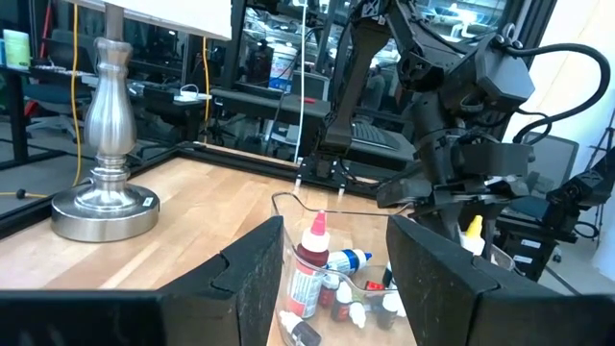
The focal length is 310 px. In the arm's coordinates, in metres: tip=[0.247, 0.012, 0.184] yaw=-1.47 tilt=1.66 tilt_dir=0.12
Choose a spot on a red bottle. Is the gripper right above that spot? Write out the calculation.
Red bottle: at (312, 249)
Going straight down, the gripper lands: below the picture
Offset right in the picture ~ 0.014 m
Offset up in the picture ~ 0.177 m
Picture right, in the arm's axes = (cos(yaw), sin(yaw)) = (cos(-1.47), sin(-1.47)) = (0.101, -0.995)
Picture up, in the arm's axes = (-sin(yaw), cos(yaw)) = (0.995, 0.101)
Move = offset right * picture right + offset up * picture up = 0.014 * (0.101, -0.995) + 0.177 * (0.995, 0.101) = (0.178, 0.004) m
Goal = tip + move = (0.247, 0.012) + (0.178, 0.004) = (0.425, 0.016) m
Distance to move = sqrt(0.178**2 + 0.004**2) = 0.178 m
Lined up (within 0.02 m)? 0.178 >= 0.02, so no
